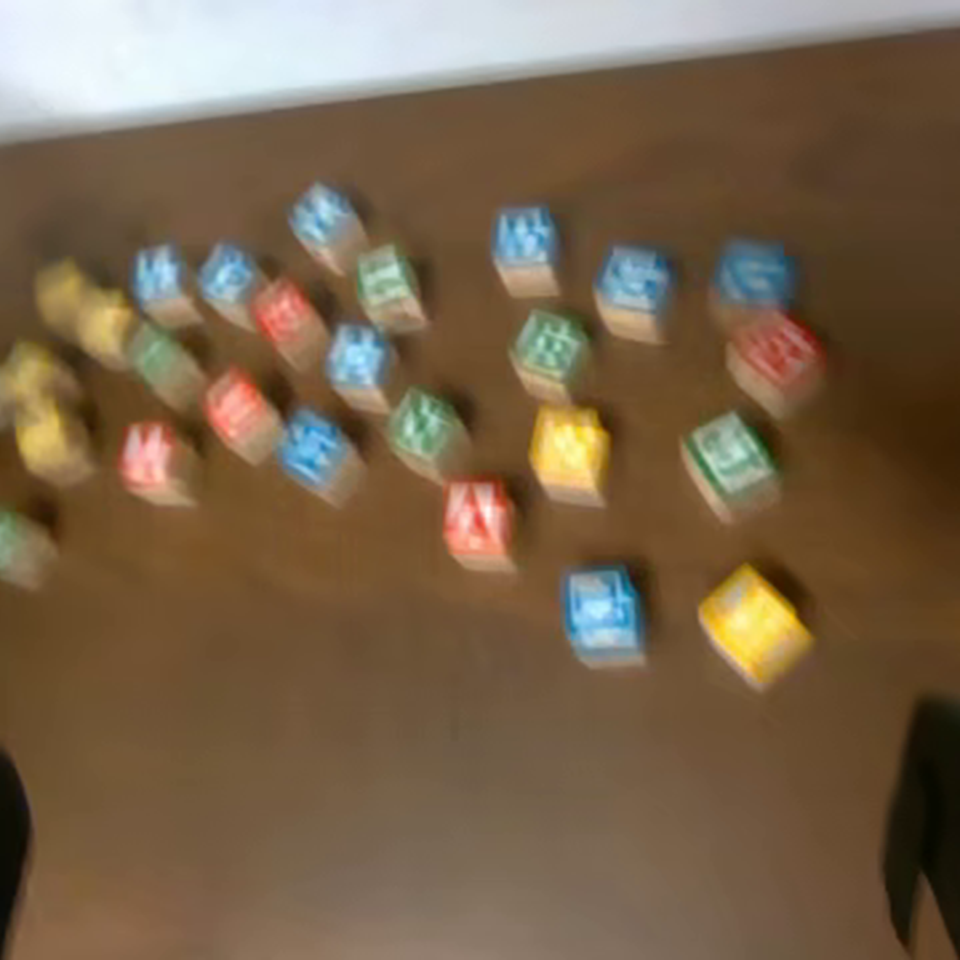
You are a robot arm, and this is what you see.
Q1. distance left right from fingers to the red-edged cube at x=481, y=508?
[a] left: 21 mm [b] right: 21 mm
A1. b

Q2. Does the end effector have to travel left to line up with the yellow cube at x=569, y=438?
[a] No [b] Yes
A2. a

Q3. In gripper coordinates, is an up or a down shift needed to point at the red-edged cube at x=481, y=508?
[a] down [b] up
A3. a

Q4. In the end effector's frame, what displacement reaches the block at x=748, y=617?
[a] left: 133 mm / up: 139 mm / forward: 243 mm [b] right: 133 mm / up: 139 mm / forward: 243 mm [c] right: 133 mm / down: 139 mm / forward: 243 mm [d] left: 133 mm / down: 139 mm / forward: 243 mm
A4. c

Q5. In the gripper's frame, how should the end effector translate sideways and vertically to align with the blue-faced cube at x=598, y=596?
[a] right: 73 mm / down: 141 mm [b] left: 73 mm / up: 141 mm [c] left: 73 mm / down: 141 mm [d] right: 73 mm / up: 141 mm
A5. a

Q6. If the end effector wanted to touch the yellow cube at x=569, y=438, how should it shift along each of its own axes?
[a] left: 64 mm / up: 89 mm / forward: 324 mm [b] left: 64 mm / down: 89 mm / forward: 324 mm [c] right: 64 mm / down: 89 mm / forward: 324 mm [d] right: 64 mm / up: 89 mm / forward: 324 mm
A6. c

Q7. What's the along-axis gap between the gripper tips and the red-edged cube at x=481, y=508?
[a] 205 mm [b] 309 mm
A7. b

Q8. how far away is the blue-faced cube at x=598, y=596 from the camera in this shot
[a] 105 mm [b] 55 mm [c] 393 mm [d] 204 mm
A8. c

